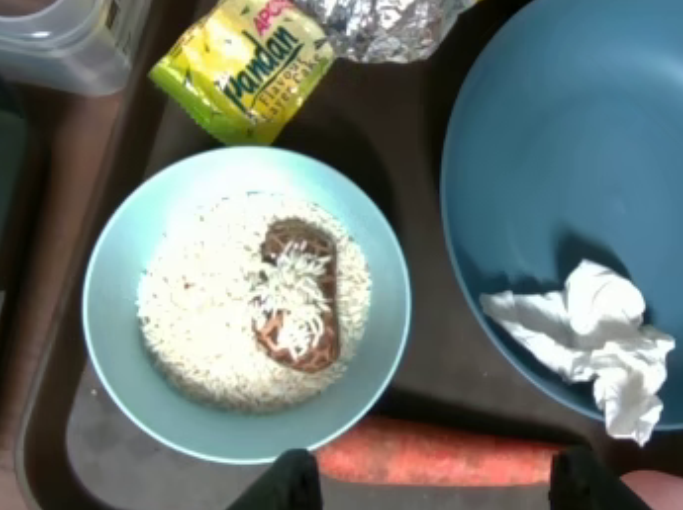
To pick up the light-blue bowl near 226,437, how wide is it across?
A. 10 inches B. 5 inches
-> B
Work out how far the carrot near 389,451 is from the camera's viewpoint.
A. 6 inches B. 2 inches C. 3 inches D. 11 inches
-> D
